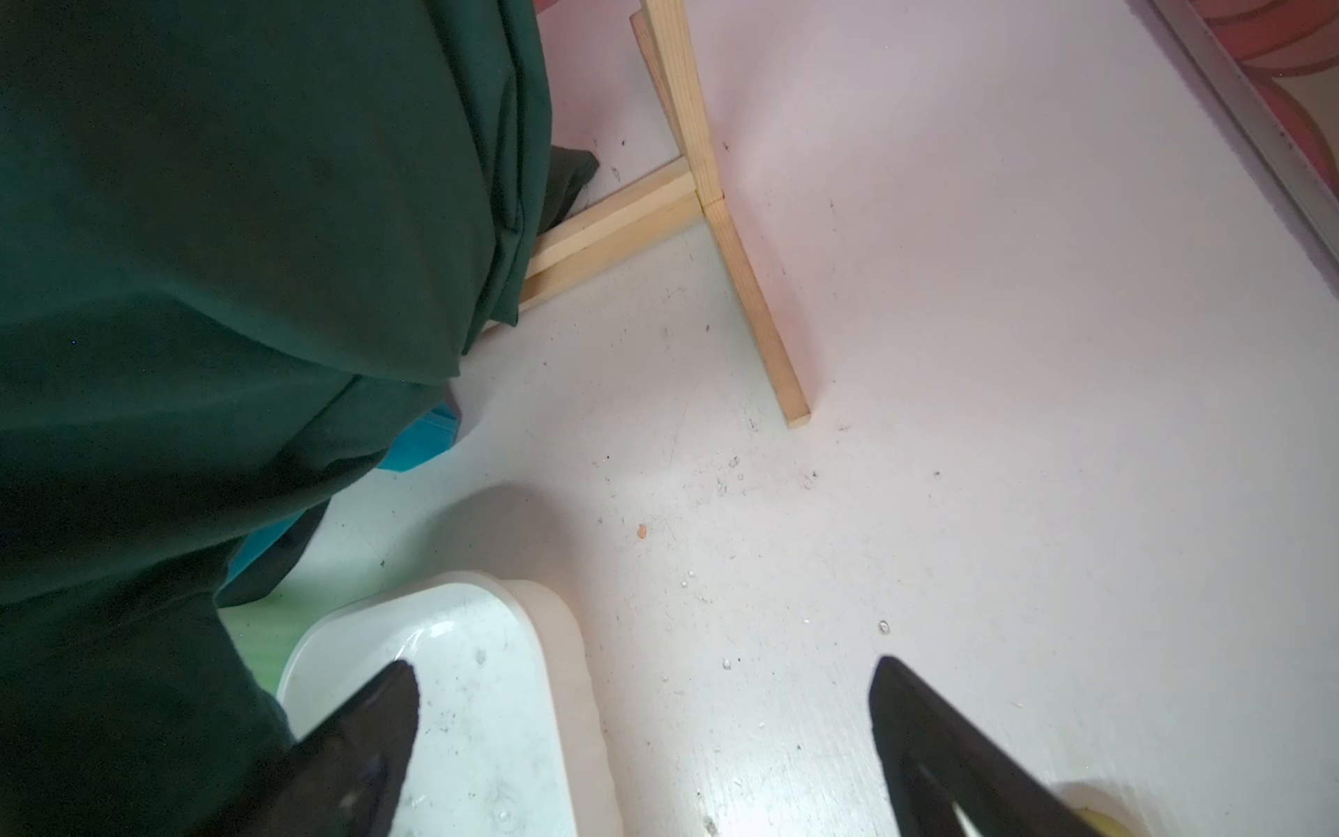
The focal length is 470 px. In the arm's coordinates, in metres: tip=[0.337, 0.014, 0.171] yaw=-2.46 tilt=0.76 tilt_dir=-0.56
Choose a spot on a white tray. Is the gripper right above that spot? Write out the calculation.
White tray: at (565, 651)
Where the gripper would land: (741, 597)
Error right in the image ≈ -0.085 m
Error up in the image ≈ -0.024 m
Image right, in the arm's axes = (cos(yaw), sin(yaw)) = (cos(-2.46), sin(-2.46)) = (-0.777, -0.630)
Image up, in the arm's axes = (-sin(yaw), cos(yaw)) = (0.630, -0.777)
Move = error right × image right + error up × image up = -0.085 × (-0.777, -0.630) + (-0.024) × (0.630, -0.777) = (0.051, 0.072) m
Goal = tip + move = (0.337, 0.014) + (0.051, 0.072) = (0.388, 0.086) m
Distance to move = √(0.051² + 0.072²) = 0.088 m
Lined up (within 0.02 m)? 0.088 ≥ 0.02, so no
